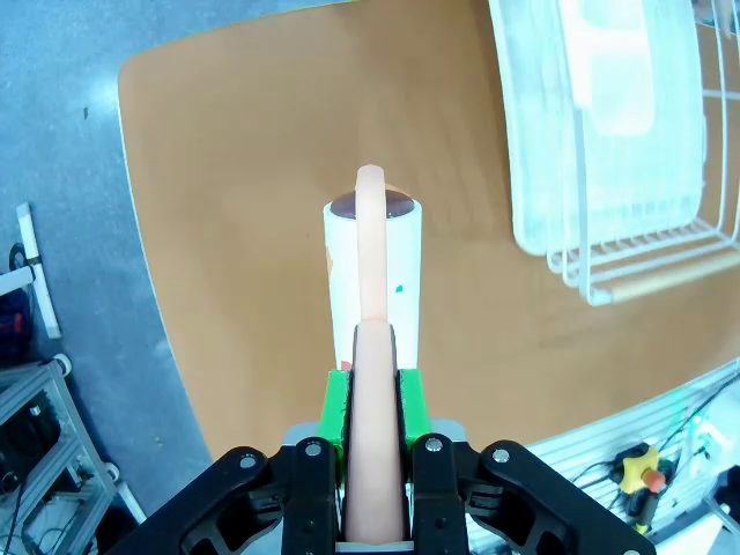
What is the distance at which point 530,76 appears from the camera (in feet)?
1.36

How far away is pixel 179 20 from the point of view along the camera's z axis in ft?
3.24

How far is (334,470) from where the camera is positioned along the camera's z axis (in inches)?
3.69

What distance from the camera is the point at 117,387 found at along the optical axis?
1206 millimetres

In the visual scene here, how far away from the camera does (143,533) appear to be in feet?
0.22

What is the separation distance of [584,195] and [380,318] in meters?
0.40

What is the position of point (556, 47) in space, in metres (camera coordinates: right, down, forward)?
(0.217, -0.273, 0.399)

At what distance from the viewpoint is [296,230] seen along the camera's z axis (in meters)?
0.45

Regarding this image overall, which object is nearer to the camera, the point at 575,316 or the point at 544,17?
the point at 544,17

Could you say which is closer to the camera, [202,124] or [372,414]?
[372,414]

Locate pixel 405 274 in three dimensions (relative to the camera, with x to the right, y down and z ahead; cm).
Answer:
(1.5, -0.4, 17.8)

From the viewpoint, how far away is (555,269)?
478 mm

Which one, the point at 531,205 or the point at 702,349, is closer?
the point at 531,205

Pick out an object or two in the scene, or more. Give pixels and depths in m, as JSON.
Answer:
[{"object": "white lint roller", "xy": [370, 260], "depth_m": 0.147}]

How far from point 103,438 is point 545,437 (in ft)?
4.77

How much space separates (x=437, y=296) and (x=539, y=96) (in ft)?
0.86

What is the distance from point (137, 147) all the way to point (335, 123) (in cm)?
22.8

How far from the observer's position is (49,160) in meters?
1.02
